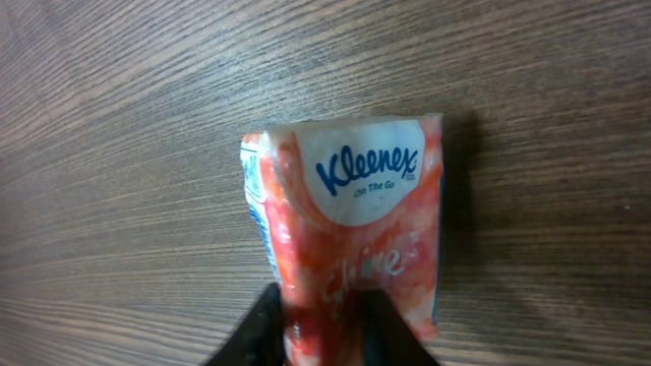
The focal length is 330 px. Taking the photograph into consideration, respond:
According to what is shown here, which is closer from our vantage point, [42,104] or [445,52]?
[445,52]

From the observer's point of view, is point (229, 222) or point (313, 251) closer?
point (313, 251)

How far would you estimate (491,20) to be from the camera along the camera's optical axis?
0.307 ft

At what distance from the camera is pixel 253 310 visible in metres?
0.078

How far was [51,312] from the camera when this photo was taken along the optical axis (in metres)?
0.270

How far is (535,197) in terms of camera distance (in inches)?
3.91

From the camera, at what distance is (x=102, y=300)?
8.99 inches

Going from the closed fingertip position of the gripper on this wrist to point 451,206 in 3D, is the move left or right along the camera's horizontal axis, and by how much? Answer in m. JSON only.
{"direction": "right", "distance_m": 0.043}

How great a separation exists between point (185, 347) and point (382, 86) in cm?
18.9

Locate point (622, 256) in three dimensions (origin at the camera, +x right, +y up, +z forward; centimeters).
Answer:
(8.5, -2.1, 9.3)

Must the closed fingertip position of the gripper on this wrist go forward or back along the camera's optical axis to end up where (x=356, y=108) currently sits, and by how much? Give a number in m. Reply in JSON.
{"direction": "forward", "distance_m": 0.022}

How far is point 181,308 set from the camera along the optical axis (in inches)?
7.48

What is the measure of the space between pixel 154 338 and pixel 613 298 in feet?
0.774

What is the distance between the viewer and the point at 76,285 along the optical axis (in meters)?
0.239

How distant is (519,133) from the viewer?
0.097 m

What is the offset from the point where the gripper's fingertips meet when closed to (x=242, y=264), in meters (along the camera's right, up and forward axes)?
(-0.040, -0.006, 0.065)

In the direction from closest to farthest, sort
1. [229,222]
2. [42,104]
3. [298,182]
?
[298,182] < [229,222] < [42,104]

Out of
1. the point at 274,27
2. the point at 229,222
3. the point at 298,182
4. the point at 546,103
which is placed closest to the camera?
the point at 298,182

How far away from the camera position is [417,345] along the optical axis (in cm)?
6.7

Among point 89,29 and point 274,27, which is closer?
point 274,27

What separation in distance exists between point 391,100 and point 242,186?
0.076 meters

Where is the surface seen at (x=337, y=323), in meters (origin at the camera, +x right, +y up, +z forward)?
(0.003, -0.035, 0.082)

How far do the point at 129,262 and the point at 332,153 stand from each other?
0.610ft

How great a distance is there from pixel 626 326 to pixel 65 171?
284mm

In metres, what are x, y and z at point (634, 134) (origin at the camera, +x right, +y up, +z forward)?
(0.081, 0.013, 0.086)

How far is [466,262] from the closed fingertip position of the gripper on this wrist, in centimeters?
5.3

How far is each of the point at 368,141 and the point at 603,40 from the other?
6.7 centimetres
